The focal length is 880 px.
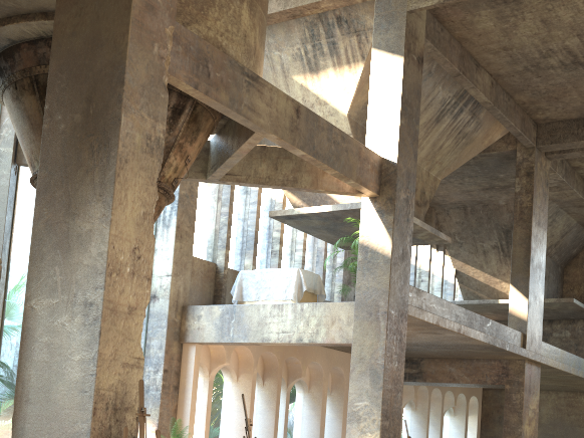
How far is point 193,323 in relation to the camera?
654 inches

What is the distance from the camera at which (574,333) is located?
28700 millimetres

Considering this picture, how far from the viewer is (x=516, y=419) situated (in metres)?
19.8

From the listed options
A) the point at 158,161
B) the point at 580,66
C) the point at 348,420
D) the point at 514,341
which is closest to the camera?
the point at 158,161

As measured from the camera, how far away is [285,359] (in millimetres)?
19179

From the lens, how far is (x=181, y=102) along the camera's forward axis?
11677 mm

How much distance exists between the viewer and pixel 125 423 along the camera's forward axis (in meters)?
8.02

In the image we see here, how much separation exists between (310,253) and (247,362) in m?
45.5

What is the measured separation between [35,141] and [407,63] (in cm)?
650

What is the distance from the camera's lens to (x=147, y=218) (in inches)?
335

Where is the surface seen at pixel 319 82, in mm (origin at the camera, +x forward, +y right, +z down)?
(17277, 506, -2535)

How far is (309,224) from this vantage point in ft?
61.7

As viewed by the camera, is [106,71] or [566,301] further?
[566,301]

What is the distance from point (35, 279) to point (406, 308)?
24.9 ft

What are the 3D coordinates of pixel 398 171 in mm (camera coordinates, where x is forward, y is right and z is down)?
(14638, 1719, -747)

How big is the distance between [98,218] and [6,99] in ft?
15.0

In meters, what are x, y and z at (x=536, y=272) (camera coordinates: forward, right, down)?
(20.92, 5.68, 1.28)

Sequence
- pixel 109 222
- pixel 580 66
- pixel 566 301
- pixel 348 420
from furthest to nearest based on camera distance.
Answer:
pixel 566 301, pixel 580 66, pixel 348 420, pixel 109 222

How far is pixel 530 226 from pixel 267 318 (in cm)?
795

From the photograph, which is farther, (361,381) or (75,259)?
(361,381)

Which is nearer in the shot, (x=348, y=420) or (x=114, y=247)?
(x=114, y=247)

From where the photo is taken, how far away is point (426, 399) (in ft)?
83.3

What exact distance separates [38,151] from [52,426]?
188 inches
